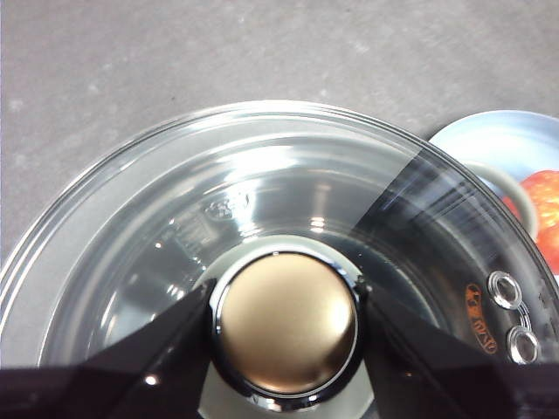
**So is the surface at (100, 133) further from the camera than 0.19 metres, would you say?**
Yep.

